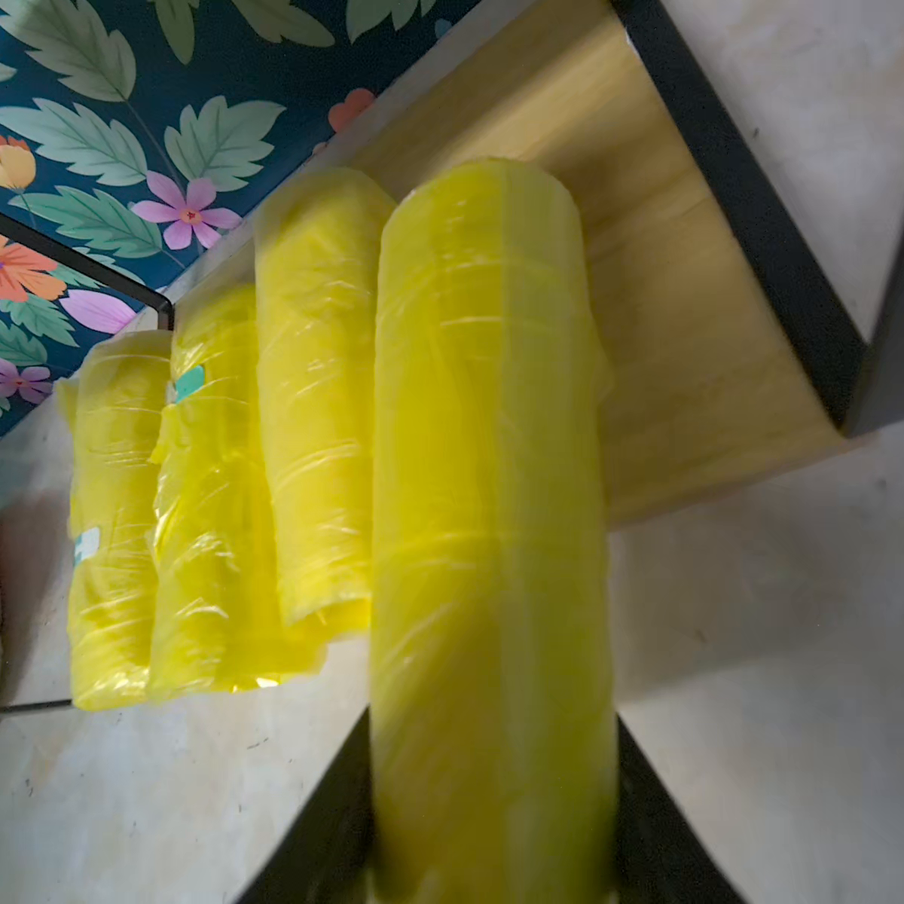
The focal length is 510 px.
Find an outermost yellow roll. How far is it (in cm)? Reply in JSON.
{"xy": [319, 224], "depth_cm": 16.4}
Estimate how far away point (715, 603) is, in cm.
12.8
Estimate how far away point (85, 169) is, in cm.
30.7
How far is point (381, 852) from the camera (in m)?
0.071
